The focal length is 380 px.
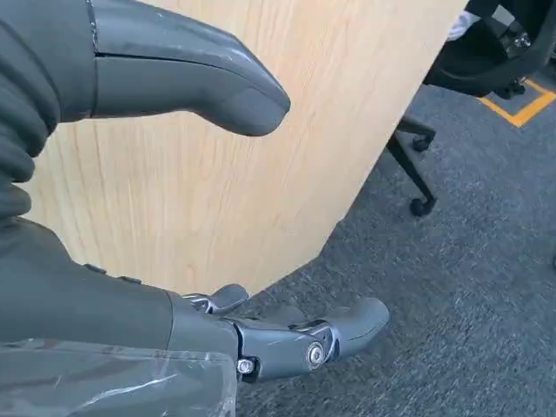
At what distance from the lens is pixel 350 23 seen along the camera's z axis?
1.274 ft

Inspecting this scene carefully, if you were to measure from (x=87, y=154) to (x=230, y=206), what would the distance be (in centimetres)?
22.1

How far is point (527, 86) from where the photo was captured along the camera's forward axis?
6.579ft

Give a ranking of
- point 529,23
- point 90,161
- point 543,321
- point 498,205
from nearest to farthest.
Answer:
point 90,161, point 529,23, point 543,321, point 498,205

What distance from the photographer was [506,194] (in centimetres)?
135.8

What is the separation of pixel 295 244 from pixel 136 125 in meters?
0.51

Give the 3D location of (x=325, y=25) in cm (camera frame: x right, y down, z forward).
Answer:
(4.6, -17.9, 36.6)

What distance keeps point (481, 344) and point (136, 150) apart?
0.96 meters

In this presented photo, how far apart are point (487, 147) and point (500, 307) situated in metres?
0.77

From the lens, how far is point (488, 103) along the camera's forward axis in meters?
1.77

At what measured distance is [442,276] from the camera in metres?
1.03

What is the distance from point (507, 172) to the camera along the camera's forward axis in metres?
1.45

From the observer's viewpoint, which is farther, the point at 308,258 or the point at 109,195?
the point at 308,258

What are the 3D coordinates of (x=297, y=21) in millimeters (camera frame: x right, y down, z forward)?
(18, -169, 339)

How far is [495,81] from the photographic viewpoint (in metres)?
0.81

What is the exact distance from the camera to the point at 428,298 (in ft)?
3.20

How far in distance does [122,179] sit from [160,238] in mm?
121

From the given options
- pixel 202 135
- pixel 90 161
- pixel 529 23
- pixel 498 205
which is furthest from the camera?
pixel 498 205

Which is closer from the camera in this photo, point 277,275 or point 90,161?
point 90,161

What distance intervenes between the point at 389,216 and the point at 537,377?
550 mm

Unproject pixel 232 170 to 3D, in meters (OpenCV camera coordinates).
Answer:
(-0.053, -0.044, 0.442)

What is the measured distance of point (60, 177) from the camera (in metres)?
0.30
